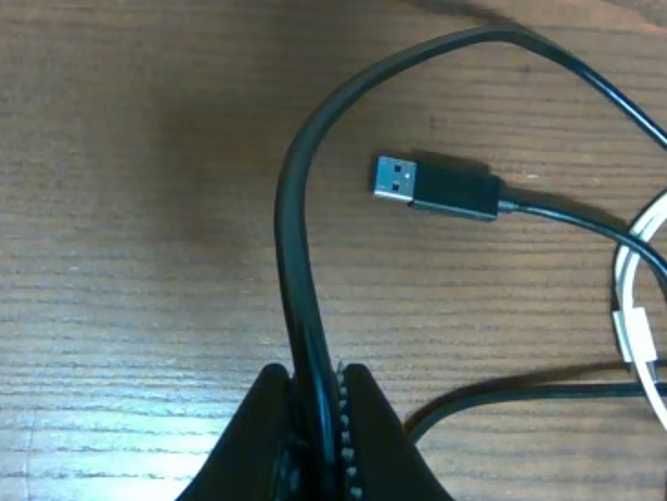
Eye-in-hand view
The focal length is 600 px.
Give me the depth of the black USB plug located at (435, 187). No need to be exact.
185 mm
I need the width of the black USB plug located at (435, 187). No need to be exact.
15 mm
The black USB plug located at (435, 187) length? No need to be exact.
40 mm
